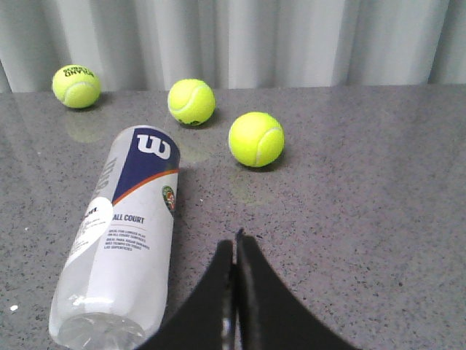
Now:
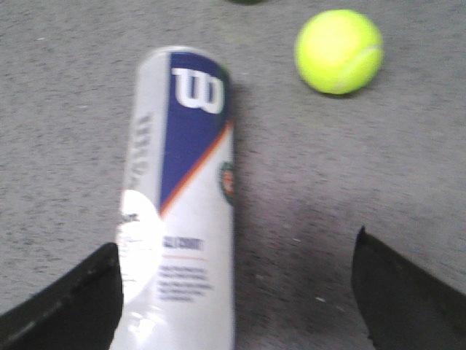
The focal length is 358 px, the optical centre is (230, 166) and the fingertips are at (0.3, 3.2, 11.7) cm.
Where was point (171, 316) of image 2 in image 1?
[113, 257]
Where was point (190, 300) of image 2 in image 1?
[130, 249]
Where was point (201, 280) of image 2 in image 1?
[139, 240]
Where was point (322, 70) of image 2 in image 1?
[244, 143]
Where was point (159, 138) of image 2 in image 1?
[119, 167]
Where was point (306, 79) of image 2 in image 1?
[235, 154]
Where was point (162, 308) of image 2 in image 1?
[106, 253]
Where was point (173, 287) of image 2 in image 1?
[118, 241]
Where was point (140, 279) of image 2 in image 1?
[92, 240]
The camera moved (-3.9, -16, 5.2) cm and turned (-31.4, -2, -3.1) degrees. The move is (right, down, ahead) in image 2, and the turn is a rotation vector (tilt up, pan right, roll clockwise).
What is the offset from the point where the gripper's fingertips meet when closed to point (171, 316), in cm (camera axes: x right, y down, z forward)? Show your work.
Match in image 1: (113, 257)
Lens distortion: small
Without the rotation = (113, 257) rotated by (31.4, 2, 3.1) degrees = (126, 49)
Disparity in y = 49 − 316 = -267 px
Pixels from centre = 49 − 166 = -117 px
Depth = (focal length × move down − pixels from centre × move ahead) ÷ disparity = (358 × (-16) − (-117) × 5.2) ÷ (-267) = (-5728 − (-608.4)) ÷ (-267) = -5119.6 ÷ (-267) = 19.2 cm
Right of the camera ≈ -3.1 cm
Down from the camera ≈ 7.9 cm
From the fingertips = (right, down, depth) − fingertips = (-3.1, 7.9, 19.2) − (0.3, 3.2, 11.7) = (-3.4, 4.7, 7.5) cm
If I closed now, would that point be between the fingertips? no
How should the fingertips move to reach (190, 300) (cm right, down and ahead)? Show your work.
Match in image 1: (130, 249)
Lens distortion: small
Without the rotation = (130, 249) rotated by (31.4, 2, 3.1) degrees = (142, 42)
Disparity in y = 42 − 300 = -258 px
Pixels from centre = 42 − 166 = -124 px
Depth = (focal length × move down − pixels from centre × move ahead) ÷ disparity = (358 × (-16) − (-124) × 5.2) ÷ (-258) = (-5728 − (-644.8)) ÷ (-258) = -5083.2 ÷ (-258) = 19.7 cm
Right of the camera = (x − centre x) × depth ÷ focal length = (190 − 230) × 19.7 ÷ 358 = -2.2 cm
Down from the camera = (y − centre y) × depth ÷ focal length = (300 − 166) × 19.7 ÷ 358 = 7.4 cm
From the fingertips = (right, down, depth) − fingertips = (-2.2, 7.4, 19.7) − (0.3, 3.2, 11.7) = (-2.5, 4.2, 8.0) cm
If I closed now, would that point be between the fingertips? no
